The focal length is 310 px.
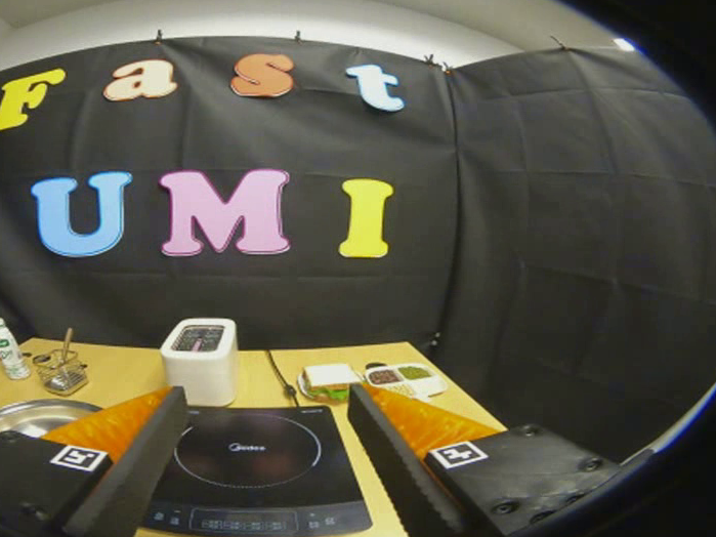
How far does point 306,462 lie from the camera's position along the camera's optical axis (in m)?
0.33

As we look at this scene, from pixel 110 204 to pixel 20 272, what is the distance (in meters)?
0.44

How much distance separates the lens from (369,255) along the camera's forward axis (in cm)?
92.0

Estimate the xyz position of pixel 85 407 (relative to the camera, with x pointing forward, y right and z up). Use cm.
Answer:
(30.0, -42.1, -26.3)

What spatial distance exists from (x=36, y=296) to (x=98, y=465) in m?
1.07

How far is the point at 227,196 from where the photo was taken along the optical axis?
76.9 cm

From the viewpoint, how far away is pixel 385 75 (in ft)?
2.86

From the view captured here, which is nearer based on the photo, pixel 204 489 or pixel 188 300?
pixel 204 489

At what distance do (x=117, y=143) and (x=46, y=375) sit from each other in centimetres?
77.3

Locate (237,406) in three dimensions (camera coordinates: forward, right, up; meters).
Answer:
(0.493, -0.210, -0.294)

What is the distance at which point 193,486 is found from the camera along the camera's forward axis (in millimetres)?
234

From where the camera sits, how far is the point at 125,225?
0.68 m

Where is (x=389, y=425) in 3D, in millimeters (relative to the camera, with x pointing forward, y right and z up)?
(103, 17, -66)

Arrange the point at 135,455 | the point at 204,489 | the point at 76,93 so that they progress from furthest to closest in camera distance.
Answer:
the point at 76,93, the point at 204,489, the point at 135,455

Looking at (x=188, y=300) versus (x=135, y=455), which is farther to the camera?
(x=188, y=300)

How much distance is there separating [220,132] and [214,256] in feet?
1.35

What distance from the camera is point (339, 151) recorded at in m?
0.85

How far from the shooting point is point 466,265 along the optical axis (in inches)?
39.75

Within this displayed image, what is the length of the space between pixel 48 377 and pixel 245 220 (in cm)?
66.4

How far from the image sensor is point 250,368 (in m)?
0.66

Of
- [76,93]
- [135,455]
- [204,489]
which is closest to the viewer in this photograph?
[135,455]

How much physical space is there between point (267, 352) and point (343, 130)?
0.75 metres

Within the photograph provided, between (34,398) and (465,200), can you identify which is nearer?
(34,398)
